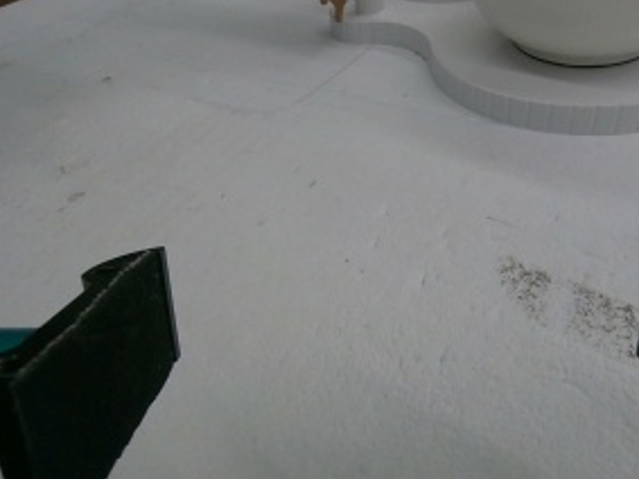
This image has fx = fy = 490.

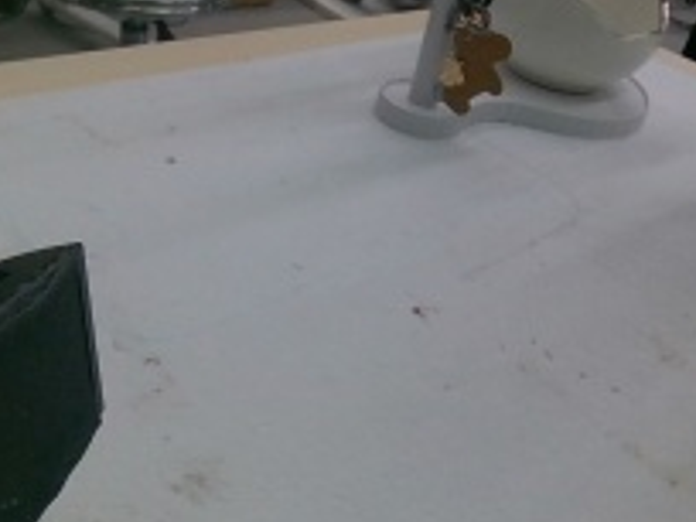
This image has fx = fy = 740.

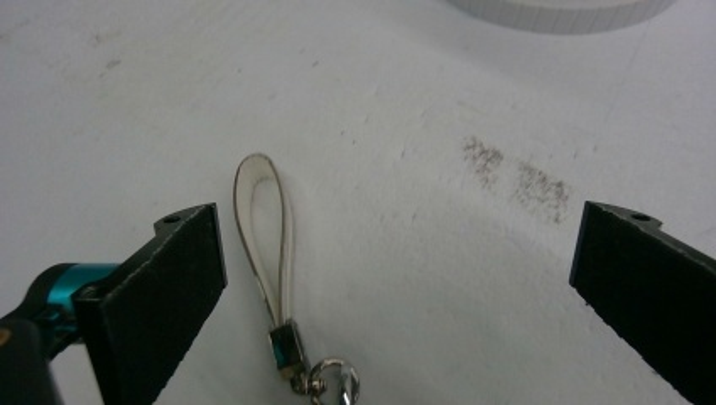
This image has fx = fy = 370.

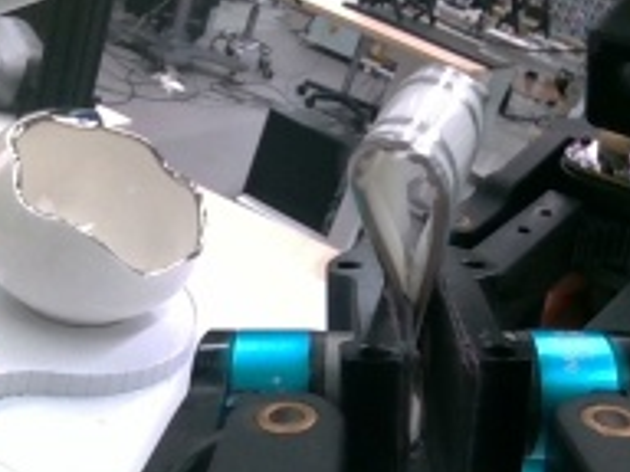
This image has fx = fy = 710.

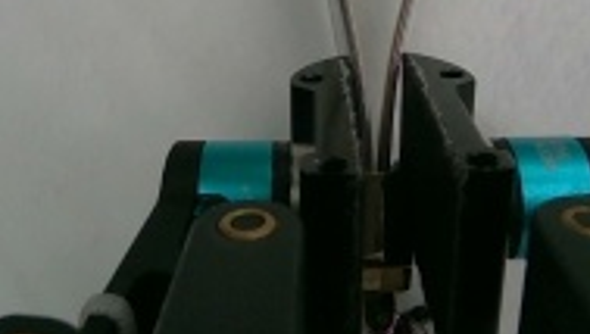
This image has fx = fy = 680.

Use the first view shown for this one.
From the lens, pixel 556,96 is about 22.7 centimeters away.
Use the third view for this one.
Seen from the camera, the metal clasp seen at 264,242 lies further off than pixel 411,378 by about 3.1 centimeters.
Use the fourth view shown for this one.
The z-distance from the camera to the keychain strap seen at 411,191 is 9.2 centimeters.
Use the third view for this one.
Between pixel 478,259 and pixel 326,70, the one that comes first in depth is pixel 478,259.
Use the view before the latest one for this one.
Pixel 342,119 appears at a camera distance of 369.9 centimeters.
